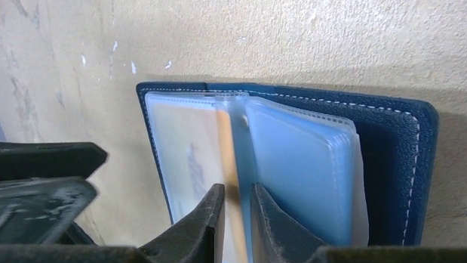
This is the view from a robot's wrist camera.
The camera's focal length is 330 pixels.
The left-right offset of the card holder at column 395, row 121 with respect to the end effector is five centimetres to the right.
